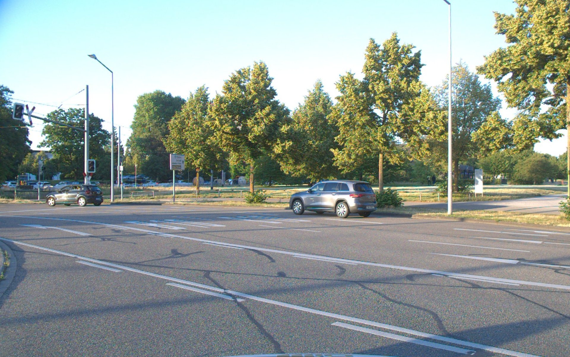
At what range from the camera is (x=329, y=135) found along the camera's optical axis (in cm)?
4111

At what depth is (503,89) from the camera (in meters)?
21.1

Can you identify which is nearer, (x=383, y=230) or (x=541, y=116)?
(x=383, y=230)

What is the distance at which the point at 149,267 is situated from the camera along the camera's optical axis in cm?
845

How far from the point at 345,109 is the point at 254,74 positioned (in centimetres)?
922

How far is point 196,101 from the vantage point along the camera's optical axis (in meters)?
44.5

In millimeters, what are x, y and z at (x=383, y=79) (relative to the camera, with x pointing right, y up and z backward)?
(5154, 5004, -26382)

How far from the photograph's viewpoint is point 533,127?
66.9 feet

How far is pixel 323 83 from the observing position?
40411 mm

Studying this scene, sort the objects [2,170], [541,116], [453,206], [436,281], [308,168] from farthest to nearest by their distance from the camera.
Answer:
[2,170], [308,168], [453,206], [541,116], [436,281]

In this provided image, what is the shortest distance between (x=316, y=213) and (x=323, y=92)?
1839 centimetres

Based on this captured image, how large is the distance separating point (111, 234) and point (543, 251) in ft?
37.4

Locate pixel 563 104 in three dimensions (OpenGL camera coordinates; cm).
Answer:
(1229, 302, -2156)

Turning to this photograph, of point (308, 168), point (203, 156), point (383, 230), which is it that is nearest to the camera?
point (383, 230)

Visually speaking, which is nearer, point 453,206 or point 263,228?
point 263,228

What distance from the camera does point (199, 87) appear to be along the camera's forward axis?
4599 centimetres

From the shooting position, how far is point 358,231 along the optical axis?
15.3 m

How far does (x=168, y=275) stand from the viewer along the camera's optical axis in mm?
7879

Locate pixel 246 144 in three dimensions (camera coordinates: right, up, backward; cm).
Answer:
(-300, 204, -3340)

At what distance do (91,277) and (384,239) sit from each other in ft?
26.2

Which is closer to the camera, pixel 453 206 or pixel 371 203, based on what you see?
pixel 371 203

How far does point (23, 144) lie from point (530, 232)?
2351 inches

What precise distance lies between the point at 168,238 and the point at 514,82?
16708 mm
